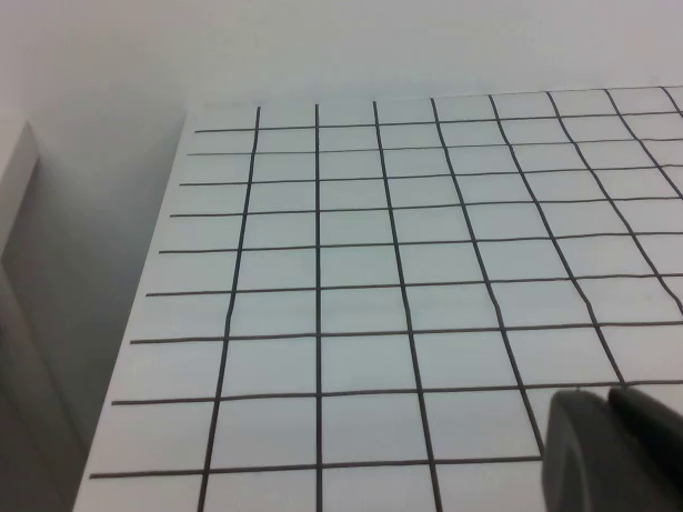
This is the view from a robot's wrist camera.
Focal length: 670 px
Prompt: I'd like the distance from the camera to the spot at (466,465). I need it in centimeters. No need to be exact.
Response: 31 centimeters from the camera.

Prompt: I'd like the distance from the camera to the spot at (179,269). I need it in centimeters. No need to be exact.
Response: 42 centimeters from the camera.

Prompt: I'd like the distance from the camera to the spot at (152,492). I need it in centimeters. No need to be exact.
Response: 30 centimeters from the camera.

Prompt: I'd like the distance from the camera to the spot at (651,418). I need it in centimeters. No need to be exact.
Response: 10 centimeters from the camera.

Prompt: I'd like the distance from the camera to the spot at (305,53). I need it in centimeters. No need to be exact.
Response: 52 centimeters from the camera.

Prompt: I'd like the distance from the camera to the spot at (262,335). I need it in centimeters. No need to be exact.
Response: 37 centimeters from the camera.

